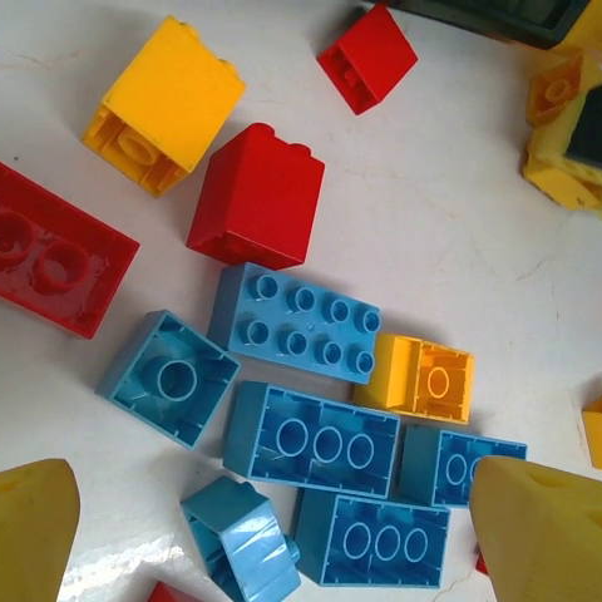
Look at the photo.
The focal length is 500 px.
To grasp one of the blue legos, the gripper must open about 31 millimetres.
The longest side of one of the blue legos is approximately 67 millimetres.
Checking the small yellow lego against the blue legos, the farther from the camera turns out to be the small yellow lego.
